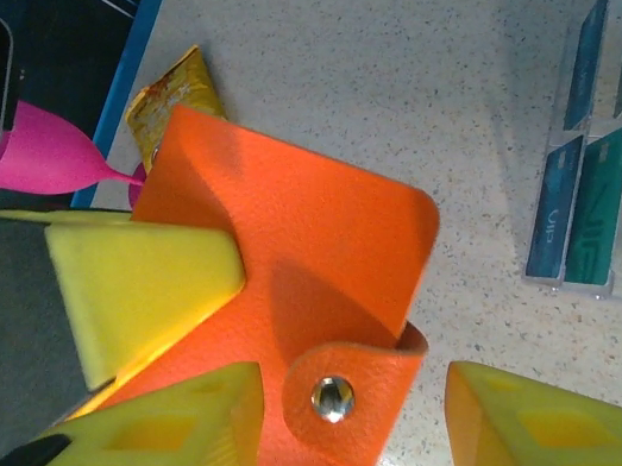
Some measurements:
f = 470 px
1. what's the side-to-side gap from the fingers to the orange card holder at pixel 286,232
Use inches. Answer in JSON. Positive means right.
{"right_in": -0.6}
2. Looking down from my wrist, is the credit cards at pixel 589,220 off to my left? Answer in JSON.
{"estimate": false}
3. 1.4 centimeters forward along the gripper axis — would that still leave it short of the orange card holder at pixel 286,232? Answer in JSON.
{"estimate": true}
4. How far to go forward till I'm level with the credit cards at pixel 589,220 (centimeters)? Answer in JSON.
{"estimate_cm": 16.5}
